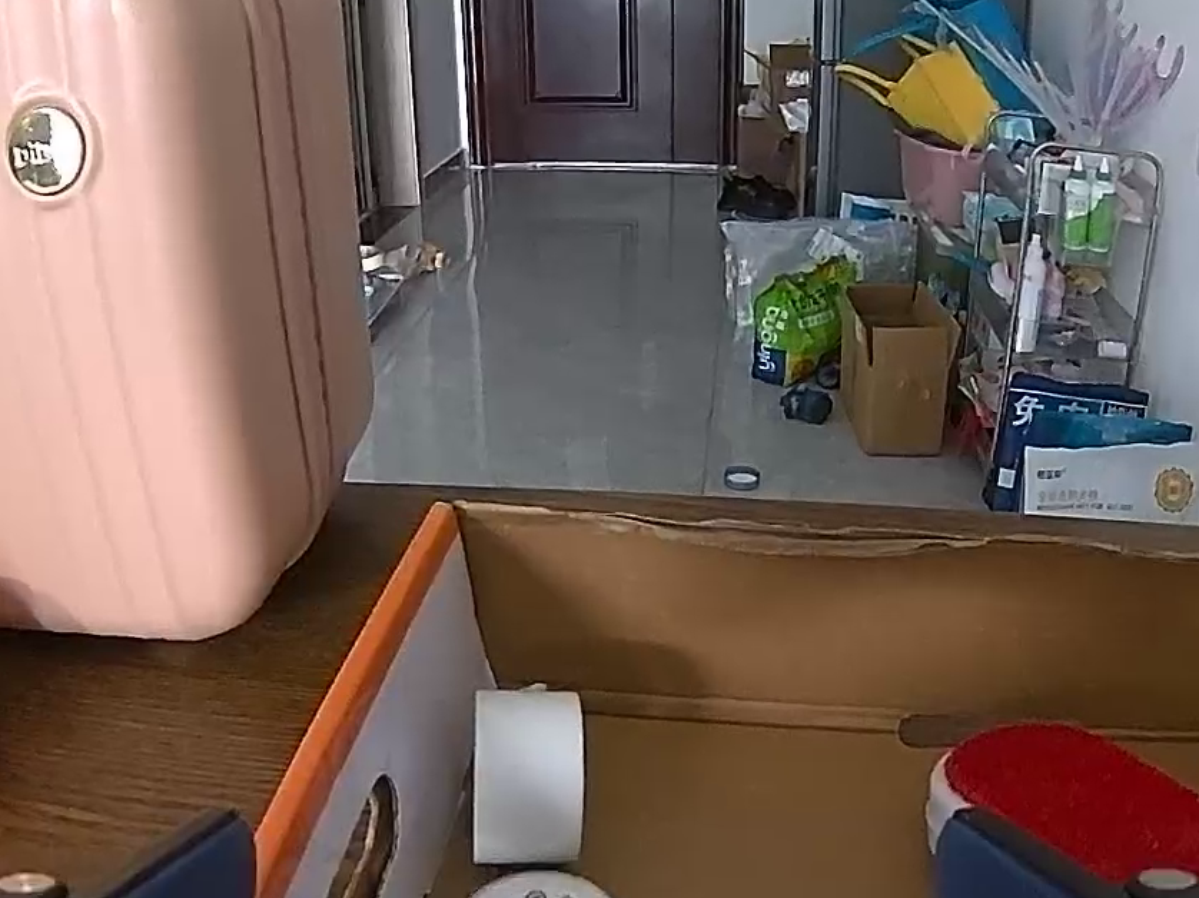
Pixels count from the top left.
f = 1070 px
Input: In standard image coordinates, is the x value of the pink suitcase at pixel (35, 173) greater than half the image width?
Output: no
Input: Which half of the frame is the worse place to drop a tool that must not touch the part of the pink suitcase at pixel (35, 173), left or right?
Output: left
